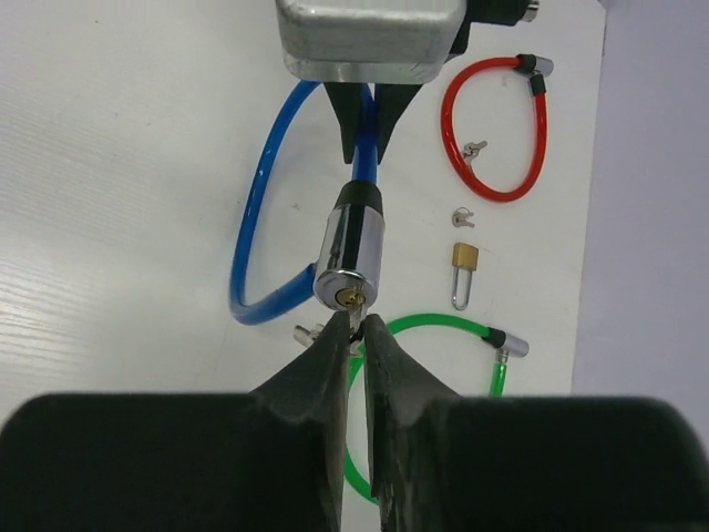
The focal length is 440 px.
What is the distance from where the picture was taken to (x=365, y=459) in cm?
40.3

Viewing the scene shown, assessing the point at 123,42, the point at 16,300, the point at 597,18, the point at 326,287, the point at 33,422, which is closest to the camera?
the point at 33,422

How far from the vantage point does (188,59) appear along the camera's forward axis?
357 millimetres

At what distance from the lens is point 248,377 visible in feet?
1.17

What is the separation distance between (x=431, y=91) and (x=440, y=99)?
0.01 metres

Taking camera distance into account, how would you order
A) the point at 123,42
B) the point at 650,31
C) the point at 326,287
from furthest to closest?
the point at 650,31 → the point at 123,42 → the point at 326,287

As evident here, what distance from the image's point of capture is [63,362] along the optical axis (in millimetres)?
292

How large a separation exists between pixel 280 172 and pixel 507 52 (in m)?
0.39

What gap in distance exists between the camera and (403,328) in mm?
431

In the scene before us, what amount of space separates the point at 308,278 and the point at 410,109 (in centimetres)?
34.6

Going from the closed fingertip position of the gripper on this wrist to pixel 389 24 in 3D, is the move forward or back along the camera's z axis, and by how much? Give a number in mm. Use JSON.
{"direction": "back", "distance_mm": 58}

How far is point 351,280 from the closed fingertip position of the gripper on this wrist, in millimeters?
20

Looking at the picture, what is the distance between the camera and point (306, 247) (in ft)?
1.29

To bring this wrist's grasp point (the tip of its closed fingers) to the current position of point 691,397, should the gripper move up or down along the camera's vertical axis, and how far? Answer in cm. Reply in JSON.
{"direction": "down", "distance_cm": 11.7}

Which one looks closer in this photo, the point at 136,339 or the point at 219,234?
the point at 136,339

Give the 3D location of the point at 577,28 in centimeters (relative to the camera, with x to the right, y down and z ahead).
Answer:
(34.8, -38.5, 68.0)

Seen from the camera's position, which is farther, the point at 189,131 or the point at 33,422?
the point at 189,131

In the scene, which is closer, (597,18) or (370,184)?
(370,184)

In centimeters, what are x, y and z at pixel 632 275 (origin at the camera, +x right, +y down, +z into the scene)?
(35.3, 0.6, 55.4)

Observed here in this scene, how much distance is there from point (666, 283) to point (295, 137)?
0.47 meters

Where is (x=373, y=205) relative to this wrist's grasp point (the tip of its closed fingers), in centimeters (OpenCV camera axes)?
(0.7, -4.6, 3.6)

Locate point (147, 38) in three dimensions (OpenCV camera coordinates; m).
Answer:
(-0.168, -0.186, 0.343)

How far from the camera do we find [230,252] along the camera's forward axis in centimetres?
35.9

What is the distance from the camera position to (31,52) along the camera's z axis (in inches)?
11.87

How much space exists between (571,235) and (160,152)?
1.744 ft

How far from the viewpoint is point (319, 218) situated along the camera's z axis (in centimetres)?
40.5

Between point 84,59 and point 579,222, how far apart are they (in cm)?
61.2
